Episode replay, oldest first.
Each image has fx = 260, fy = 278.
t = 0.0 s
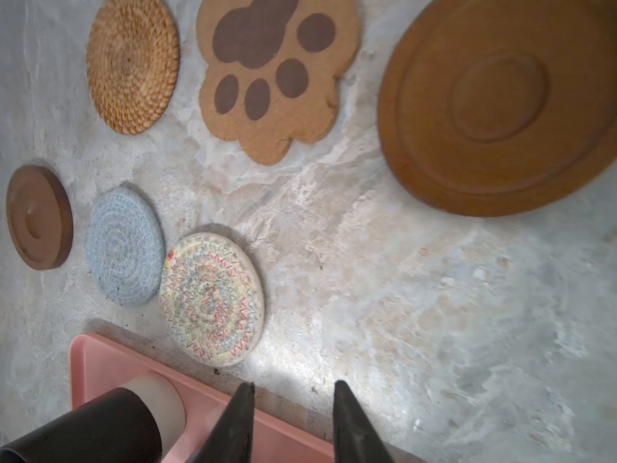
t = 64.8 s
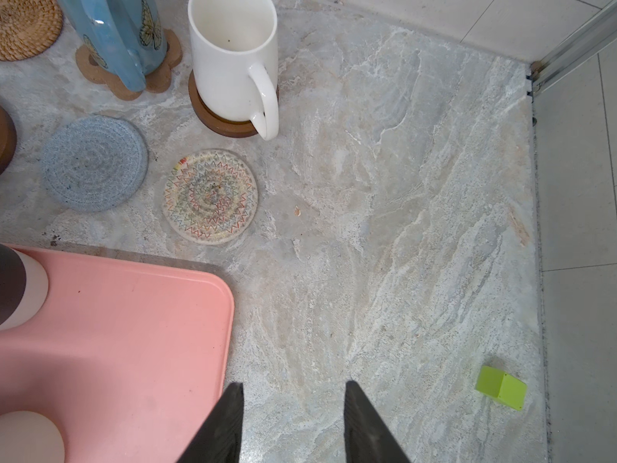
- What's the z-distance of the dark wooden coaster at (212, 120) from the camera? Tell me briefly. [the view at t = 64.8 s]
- 12.2 in or so.
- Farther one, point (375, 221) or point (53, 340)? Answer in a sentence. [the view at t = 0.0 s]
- Point (53, 340) is further away.
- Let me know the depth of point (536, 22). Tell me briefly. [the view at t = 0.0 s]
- Looks like 5.4 in.
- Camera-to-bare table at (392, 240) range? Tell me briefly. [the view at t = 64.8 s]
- About 13.4 in from the camera.
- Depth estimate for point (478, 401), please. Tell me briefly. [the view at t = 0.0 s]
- Looks like 6.2 in.
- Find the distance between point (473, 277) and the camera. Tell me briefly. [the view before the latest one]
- Close to 6.1 in.
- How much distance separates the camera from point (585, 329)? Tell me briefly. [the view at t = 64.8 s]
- Approximately 14.8 in.
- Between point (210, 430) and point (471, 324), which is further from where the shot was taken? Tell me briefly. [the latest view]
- Point (471, 324).
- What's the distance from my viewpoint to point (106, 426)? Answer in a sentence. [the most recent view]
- It's about 8.8 in away.
